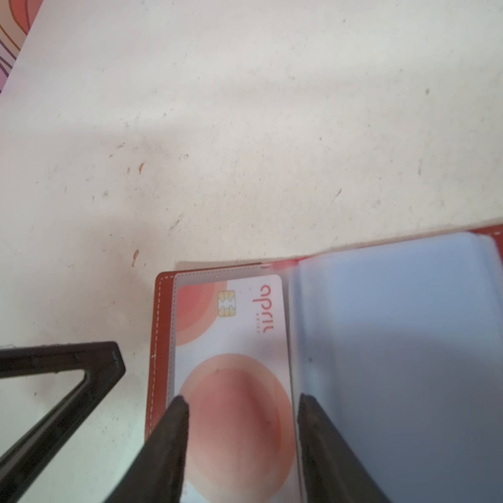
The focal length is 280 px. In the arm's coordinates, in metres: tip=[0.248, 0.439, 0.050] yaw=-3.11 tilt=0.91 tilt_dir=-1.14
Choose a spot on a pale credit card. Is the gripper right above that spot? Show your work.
Pale credit card: pixel (232, 344)
Where the gripper would land: (265, 401)
Offset right in the image: about -0.014 m
Offset up in the image: about 0.021 m
Image right, in the arm's axes = (cos(yaw), sin(yaw)) = (cos(-3.11), sin(-3.11)) = (-1.000, -0.032)
Image up, in the arm's axes = (-sin(yaw), cos(yaw)) = (0.032, -1.000)
Move = offset right * image right + offset up * image up = -0.014 * (-1.000, -0.032) + 0.021 * (0.032, -1.000) = (0.015, -0.021) m
Goal = tip + move = (0.248, 0.439) + (0.015, -0.021) = (0.263, 0.418) m
Distance to move = sqrt(0.015^2 + (-0.021)^2) = 0.026 m
Lined up (within 0.02 m)? 0.026 >= 0.02, so no
